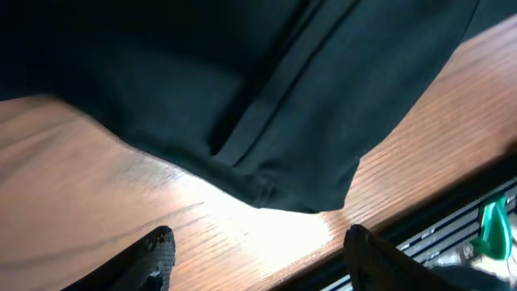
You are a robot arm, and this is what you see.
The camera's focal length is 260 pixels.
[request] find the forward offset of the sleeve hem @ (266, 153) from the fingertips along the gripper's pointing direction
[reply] 73mm ahead.
